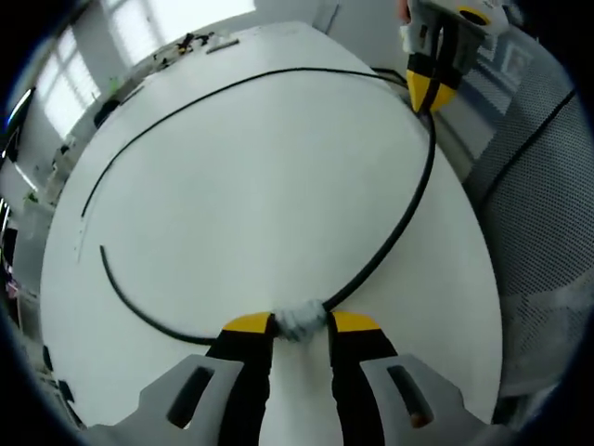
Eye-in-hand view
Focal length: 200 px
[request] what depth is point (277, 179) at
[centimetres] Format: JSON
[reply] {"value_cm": 18.3}
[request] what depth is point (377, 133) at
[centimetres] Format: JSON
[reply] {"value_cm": 20.3}
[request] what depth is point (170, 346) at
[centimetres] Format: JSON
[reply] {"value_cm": 12.1}
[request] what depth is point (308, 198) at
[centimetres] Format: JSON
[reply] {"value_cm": 17.1}
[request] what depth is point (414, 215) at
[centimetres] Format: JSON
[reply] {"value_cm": 15.4}
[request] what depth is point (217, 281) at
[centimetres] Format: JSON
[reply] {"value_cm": 14.5}
